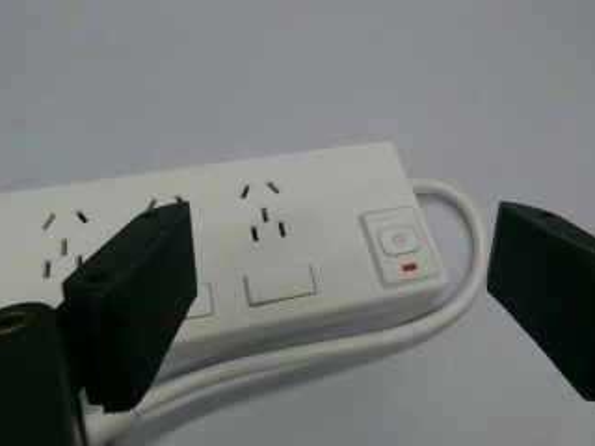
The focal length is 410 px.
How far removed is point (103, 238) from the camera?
18.3 centimetres

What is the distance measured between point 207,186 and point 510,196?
177mm

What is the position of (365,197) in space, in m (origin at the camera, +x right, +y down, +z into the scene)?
(0.034, -0.013, 0.201)

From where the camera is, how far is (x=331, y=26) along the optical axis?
0.305 m

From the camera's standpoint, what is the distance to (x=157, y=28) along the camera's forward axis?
29.3cm

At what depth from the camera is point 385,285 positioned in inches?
6.99

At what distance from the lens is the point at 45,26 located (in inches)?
11.28

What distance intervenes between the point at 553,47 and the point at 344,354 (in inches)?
11.82

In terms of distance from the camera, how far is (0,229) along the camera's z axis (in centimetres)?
18.3

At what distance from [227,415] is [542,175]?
0.227 m

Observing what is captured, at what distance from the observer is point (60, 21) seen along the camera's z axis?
291 mm

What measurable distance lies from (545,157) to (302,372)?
0.679 ft

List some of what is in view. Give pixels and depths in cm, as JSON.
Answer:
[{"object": "strip", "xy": [294, 231], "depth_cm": 18.9}]

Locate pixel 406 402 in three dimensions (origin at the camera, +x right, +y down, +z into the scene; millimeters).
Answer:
(49, 81, 178)

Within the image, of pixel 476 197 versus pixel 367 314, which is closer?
pixel 367 314

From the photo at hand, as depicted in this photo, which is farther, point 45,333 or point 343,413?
point 343,413

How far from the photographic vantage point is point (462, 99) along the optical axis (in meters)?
0.275

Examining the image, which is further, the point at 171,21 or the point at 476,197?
the point at 171,21
